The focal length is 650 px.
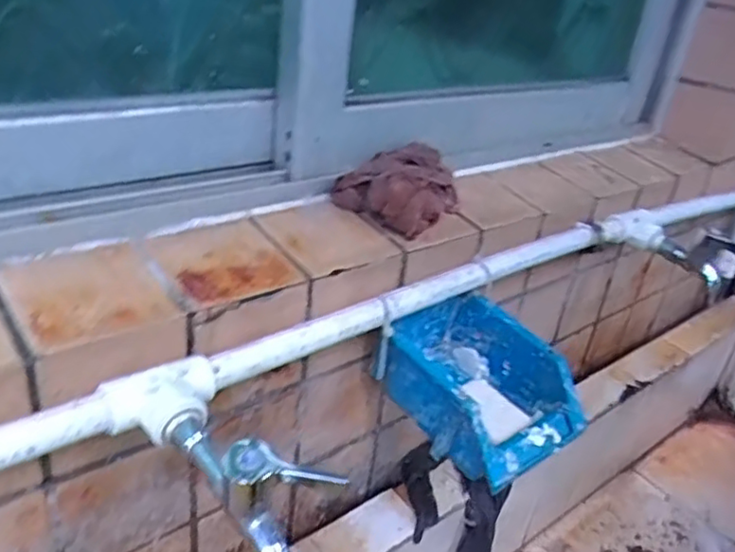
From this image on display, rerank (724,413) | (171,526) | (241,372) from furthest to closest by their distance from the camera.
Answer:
(724,413) → (171,526) → (241,372)

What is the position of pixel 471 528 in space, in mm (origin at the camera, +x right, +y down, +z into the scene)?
(114, 277, 708)

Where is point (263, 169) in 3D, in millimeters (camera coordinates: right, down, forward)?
(-97, -100, 604)

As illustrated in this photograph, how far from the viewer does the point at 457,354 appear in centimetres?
67.0

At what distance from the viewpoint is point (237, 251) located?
20.78 inches

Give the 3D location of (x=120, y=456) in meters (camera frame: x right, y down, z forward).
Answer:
(-0.180, 0.131, 0.470)

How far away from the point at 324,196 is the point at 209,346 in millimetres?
204

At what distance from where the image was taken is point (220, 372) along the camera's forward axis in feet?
1.51

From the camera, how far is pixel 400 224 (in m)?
0.59

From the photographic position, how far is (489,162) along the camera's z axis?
2.604ft

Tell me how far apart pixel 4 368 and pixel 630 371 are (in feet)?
2.69

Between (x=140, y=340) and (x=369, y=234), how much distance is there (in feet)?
0.79

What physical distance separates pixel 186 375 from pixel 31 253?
0.15 meters

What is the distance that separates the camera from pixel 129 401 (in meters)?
0.42

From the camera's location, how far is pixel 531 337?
0.61 meters

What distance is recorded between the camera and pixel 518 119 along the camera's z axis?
0.79m

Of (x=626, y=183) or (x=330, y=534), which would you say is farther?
(x=626, y=183)

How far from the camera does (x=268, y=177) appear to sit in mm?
604

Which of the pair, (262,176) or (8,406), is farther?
(262,176)

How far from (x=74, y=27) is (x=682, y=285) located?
94.2 cm

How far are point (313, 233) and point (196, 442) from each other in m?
0.23

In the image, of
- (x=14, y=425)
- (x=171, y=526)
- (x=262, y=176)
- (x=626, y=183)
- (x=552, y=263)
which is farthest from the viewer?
(x=626, y=183)

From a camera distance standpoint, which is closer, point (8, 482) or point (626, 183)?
point (8, 482)
